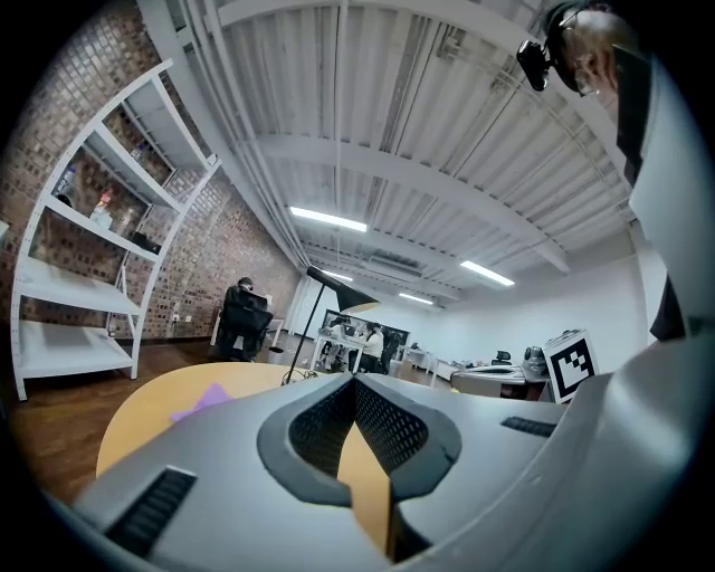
Between the spot at (352, 169) and the spot at (451, 313), the object deeper in the scene is the spot at (451, 313).
Seen from the camera, the spot at (203, 274) lies at a depth of 6 ft.
When the spot at (478, 264) and the spot at (427, 344) are compared by camera distance, the farther is the spot at (427, 344).
Along the camera's viewing axis, the spot at (356, 366) is 9 ft out.
The spot at (439, 308) has a depth from the camera of 19 ft.
The vector from the spot at (356, 366) to the spot at (427, 344) has a length of 13 ft.
